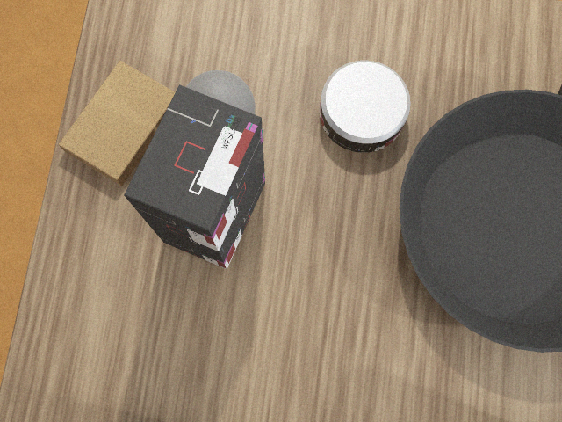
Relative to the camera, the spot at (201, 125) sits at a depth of 0.472 metres.
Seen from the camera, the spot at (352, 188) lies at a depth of 0.637 metres.
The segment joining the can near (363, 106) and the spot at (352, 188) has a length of 0.079 metres.
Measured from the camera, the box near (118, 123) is 0.629 metres away.
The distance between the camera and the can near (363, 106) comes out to 0.620 metres.
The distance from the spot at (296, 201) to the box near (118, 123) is 0.186 metres.
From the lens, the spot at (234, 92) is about 0.589 metres away.
